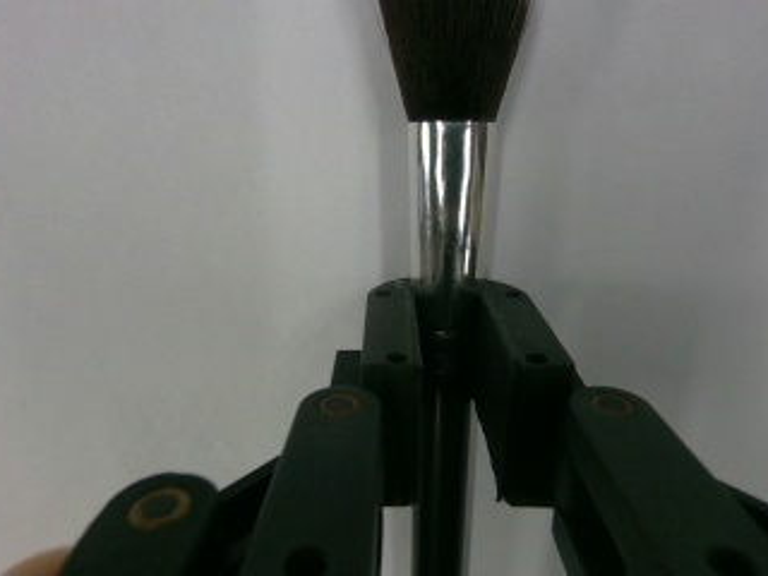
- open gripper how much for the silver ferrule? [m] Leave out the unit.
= 0.011
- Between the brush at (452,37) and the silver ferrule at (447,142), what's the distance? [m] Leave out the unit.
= 0.015
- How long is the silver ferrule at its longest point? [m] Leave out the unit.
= 0.034
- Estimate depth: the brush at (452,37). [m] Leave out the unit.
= 0.078
